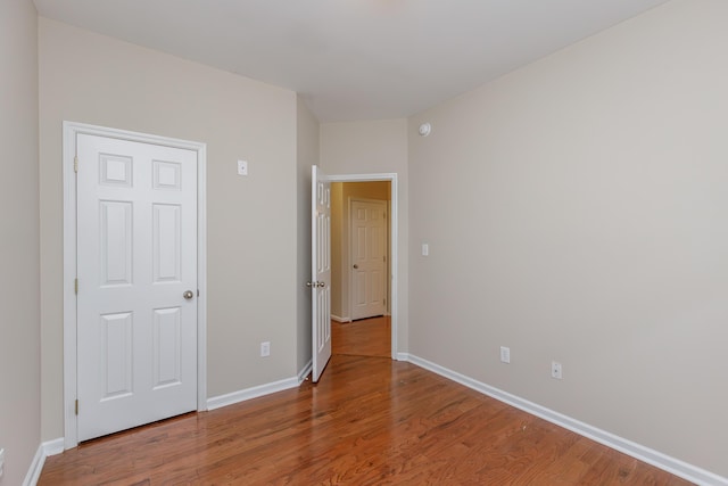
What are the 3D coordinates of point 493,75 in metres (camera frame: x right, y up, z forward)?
(1.04, 1.34, 2.69)

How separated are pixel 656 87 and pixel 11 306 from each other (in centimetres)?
346

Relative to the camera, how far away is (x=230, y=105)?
2633mm

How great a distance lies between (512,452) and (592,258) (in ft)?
4.30

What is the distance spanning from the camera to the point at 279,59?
95.9 inches

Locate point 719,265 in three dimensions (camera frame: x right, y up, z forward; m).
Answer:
(1.80, -0.12, 1.70)

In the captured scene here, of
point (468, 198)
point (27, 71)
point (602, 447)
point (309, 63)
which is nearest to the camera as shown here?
point (27, 71)

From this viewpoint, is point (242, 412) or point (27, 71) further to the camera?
point (242, 412)

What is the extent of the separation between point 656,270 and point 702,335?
0.38 m

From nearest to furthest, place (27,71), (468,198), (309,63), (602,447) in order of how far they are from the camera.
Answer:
1. (27,71)
2. (602,447)
3. (309,63)
4. (468,198)

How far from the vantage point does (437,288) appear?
3301 millimetres

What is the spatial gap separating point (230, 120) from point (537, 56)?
2.33 meters

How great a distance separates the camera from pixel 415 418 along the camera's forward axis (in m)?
2.42

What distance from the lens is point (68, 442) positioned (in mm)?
2033

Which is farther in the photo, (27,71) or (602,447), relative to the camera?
(602,447)

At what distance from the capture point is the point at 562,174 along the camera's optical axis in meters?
2.34

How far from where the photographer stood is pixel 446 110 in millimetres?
3191

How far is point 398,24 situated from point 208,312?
2371 millimetres

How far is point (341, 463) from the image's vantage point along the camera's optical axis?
1.92 m

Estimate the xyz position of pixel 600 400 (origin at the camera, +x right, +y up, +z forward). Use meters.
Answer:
(1.51, -1.01, 2.15)

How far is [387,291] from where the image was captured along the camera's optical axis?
5.82 m

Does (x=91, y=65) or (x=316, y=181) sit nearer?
(x=91, y=65)

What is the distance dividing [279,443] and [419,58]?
277 centimetres
